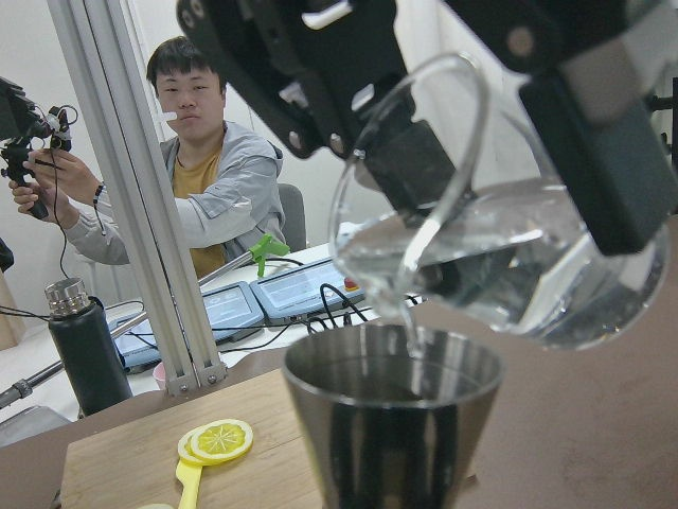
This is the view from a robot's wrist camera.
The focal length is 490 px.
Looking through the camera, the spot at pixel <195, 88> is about 1175 millimeters away.
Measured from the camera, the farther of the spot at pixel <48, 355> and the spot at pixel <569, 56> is the spot at pixel <48, 355>.
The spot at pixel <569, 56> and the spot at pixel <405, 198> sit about 80 millimeters from each other.
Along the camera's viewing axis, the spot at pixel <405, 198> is 181 millimeters out.
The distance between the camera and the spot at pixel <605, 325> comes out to 173 millimeters.
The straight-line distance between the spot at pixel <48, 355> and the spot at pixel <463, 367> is 1042 millimeters.
